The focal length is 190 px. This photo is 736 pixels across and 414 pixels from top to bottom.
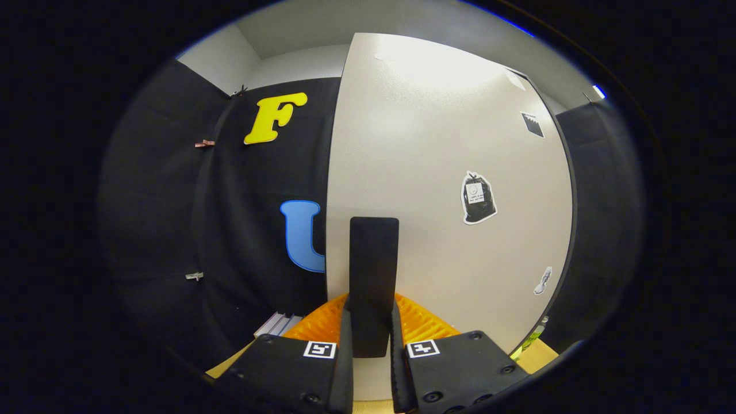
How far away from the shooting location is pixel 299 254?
685 millimetres

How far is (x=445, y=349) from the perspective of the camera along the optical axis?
0.192 feet

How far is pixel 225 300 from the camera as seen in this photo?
587 millimetres

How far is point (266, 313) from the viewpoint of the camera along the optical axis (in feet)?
2.151

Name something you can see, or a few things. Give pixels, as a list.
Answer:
- pale shoe cabinet door (437, 160)
- black door handle (374, 282)

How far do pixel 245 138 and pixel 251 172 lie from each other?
8.42 inches

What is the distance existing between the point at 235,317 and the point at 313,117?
114.7 centimetres

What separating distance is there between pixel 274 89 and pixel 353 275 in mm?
1095

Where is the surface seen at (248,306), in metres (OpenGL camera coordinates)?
(-0.584, -0.497, -0.640)

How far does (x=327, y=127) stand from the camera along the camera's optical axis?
2.311 feet

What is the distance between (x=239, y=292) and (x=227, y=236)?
0.306 m

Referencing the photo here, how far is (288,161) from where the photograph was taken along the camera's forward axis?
69.7 centimetres

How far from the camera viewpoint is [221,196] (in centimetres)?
63.3

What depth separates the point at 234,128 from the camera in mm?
660

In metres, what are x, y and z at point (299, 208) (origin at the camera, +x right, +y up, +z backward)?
(-0.283, 0.027, -0.692)
